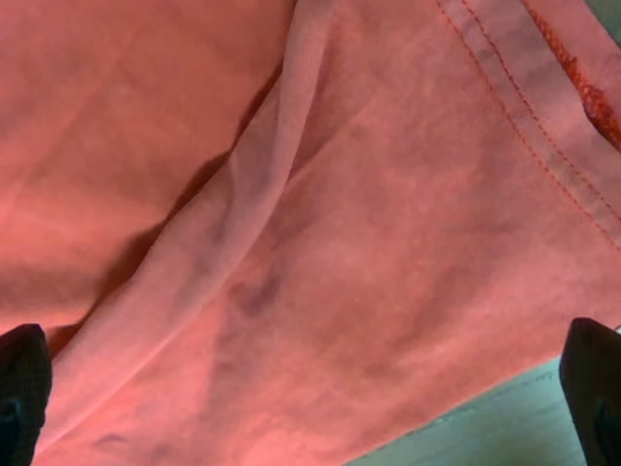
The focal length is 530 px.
In end-effector coordinates, the vertical delta from the gripper's pointing axis to the red fabric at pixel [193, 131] is 0.4 in up.
Relative to my fingers, the red fabric is on my left.
From where the picture was taken, the red fabric is about 7.0 in away.
